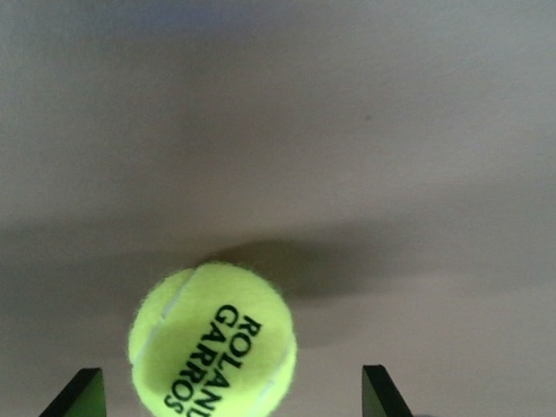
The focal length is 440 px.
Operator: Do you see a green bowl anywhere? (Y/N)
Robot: N
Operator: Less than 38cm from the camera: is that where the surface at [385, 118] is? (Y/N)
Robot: Y
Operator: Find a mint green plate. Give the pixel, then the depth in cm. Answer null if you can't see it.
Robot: null
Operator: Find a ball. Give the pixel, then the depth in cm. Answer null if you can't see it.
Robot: [213, 348], 16cm
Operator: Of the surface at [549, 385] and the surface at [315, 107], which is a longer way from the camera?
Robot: The surface at [549, 385]
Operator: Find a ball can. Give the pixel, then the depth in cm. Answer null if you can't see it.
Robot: null
